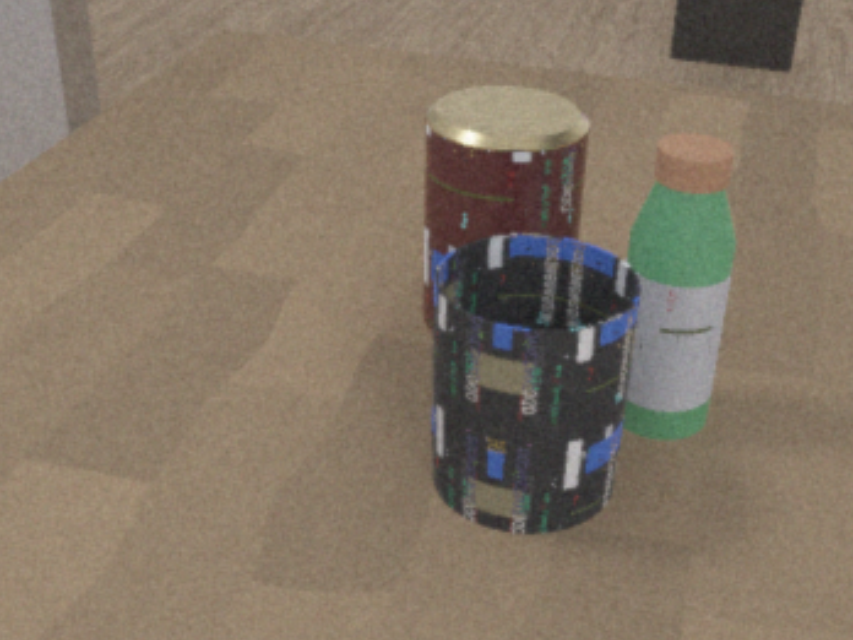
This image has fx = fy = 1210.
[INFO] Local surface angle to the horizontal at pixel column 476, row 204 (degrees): 90°
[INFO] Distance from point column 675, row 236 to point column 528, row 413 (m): 0.10 metres
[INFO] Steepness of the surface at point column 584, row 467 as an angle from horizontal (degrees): 89°
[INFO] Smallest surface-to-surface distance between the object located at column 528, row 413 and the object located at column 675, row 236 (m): 0.02 metres
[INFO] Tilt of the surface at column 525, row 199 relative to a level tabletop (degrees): 90°
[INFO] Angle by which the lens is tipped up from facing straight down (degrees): 60°
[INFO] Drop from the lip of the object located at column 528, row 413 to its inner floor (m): 0.09 metres
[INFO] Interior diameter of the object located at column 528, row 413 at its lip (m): 0.07 metres
